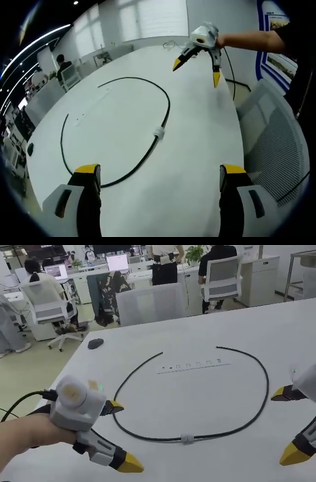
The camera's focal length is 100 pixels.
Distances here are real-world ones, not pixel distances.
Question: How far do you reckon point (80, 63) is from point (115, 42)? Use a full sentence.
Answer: The direct distance between point (80, 63) and point (115, 42) works out to 1.29 meters.

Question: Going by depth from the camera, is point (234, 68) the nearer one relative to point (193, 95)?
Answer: no

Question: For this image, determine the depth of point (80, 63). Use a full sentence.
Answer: The range from the camera to point (80, 63) is 2.21 meters.

